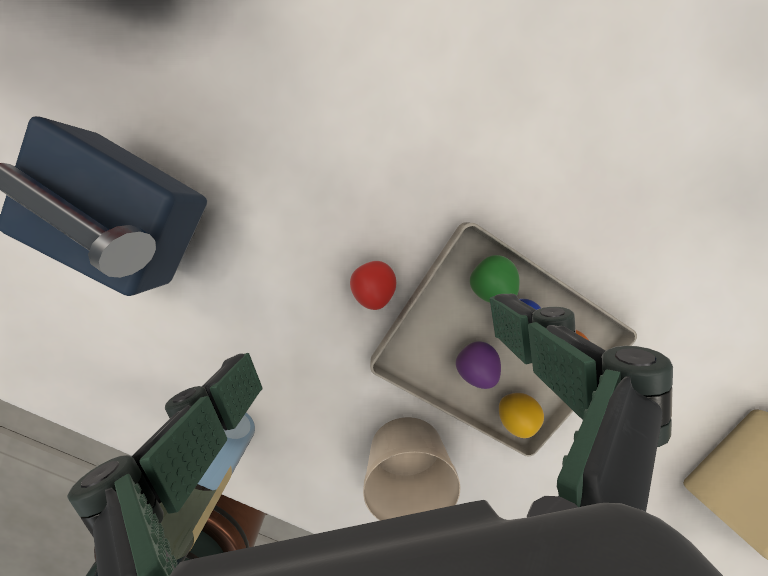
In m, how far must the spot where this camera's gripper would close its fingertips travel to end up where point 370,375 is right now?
0.172

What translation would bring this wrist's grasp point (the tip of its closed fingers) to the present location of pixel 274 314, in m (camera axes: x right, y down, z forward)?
(-0.108, -0.004, 0.138)

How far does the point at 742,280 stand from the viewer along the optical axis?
308 millimetres

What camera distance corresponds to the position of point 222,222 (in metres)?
0.281

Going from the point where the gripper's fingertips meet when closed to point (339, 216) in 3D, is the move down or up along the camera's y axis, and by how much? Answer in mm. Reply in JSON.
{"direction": "up", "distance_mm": 101}

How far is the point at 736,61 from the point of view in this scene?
0.257 metres

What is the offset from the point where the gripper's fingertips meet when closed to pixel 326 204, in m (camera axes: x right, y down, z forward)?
(-0.049, -0.112, 0.112)

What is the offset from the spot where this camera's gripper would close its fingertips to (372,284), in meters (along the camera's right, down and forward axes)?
(-0.004, -0.035, 0.089)

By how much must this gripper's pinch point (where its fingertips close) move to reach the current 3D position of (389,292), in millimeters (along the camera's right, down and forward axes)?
(12, -28, 100)

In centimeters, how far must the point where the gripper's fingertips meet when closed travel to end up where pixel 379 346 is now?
14.2

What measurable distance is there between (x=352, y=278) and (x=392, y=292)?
39 mm

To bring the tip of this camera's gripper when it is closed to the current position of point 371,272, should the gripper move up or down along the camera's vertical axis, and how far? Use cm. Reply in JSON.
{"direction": "up", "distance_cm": 4.6}

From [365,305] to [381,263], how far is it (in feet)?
0.136

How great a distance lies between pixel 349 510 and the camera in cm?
37.3

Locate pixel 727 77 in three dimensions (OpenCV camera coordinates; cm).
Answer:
(30.7, -18.8, 26.0)

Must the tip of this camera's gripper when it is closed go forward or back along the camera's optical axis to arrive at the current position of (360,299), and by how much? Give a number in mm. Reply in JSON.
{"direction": "forward", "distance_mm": 97}

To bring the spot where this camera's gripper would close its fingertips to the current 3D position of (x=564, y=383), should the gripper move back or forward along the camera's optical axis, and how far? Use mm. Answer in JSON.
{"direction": "back", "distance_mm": 62}

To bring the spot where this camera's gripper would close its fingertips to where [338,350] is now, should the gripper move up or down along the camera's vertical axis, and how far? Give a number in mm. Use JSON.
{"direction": "down", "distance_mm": 36}

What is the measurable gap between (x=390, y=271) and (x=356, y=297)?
4.0 cm

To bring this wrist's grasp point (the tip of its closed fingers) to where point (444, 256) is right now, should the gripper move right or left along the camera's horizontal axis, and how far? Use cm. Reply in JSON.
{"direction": "right", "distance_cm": 6.3}
